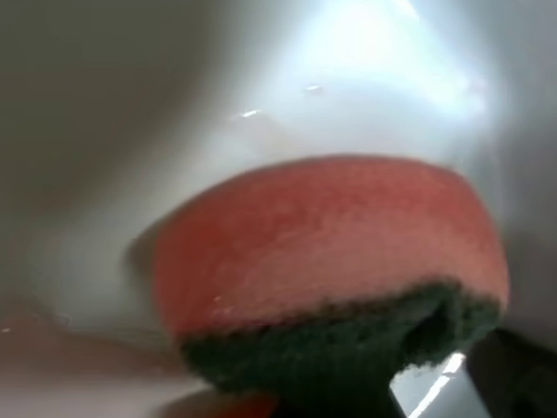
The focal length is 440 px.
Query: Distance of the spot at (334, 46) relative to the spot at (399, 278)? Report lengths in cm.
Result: 3.9
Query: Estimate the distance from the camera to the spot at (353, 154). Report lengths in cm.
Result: 7.2
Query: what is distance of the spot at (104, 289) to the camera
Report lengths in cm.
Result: 7.6
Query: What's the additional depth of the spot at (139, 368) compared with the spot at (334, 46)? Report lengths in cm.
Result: 2.5
